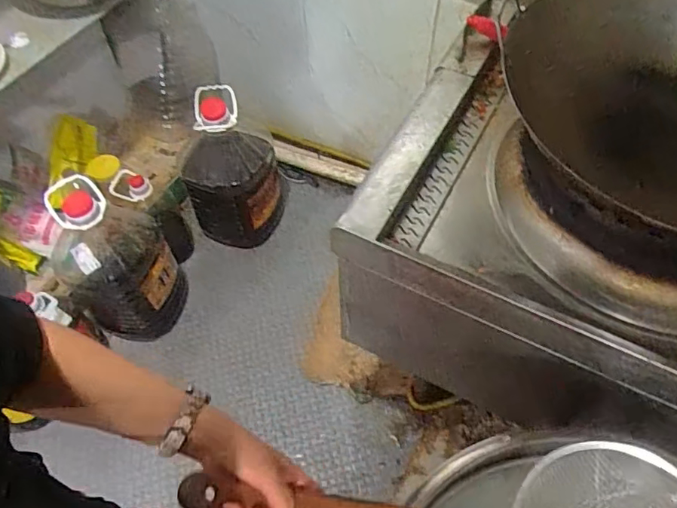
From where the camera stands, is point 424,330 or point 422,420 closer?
point 424,330

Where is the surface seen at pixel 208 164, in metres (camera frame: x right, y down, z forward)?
(-0.358, -0.246, 1.482)

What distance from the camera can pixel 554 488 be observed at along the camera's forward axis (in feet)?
2.131

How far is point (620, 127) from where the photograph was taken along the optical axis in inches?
35.19

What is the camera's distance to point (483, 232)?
2.954 feet

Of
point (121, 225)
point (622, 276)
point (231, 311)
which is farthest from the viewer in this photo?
point (231, 311)

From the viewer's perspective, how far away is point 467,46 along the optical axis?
107.7 centimetres

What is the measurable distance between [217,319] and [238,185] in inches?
17.29

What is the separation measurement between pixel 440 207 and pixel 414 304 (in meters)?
0.174

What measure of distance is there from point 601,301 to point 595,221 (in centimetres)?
12.1

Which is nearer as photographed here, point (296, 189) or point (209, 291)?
point (209, 291)

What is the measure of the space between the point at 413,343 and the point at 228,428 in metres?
0.546

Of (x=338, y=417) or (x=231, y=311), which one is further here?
(x=231, y=311)

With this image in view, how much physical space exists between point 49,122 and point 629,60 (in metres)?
1.465

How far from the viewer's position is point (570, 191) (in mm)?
810

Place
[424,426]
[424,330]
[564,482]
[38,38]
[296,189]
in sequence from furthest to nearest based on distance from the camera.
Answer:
1. [296,189]
2. [424,426]
3. [38,38]
4. [424,330]
5. [564,482]

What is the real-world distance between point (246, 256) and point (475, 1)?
101.6 centimetres

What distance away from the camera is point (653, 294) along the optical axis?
2.525ft

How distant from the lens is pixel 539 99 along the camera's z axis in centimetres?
90.5

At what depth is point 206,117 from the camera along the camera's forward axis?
4.889 ft

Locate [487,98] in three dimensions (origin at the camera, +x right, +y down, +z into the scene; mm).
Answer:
(293, -307, 1061)

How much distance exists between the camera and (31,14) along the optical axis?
121.1 cm

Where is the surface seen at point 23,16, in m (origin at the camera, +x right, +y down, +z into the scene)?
(-0.710, -0.535, 1.215)
